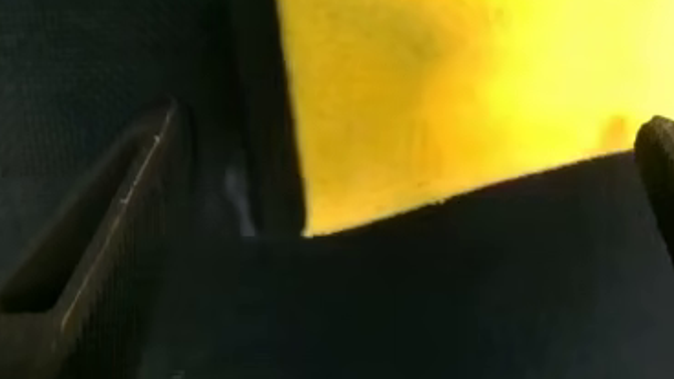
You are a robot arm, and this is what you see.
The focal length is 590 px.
Input: Distance of point (367, 185) from camera < 7 cm?
Output: no
Input: Say the depth of point (70, 242). No need to be exact.
Output: 9 cm
Input: Is the camera closer to point (248, 198) than to point (491, 275)?
Output: yes
Input: How far does point (218, 303) lie from the point of view of this shot? No need to be exact.
Output: 14 cm
Input: How far is point (218, 303) located from point (385, 237)? No need to be exact.
Output: 4 cm
Input: What distance is point (385, 237) from the camera at? No need to be exact.
Output: 15 cm
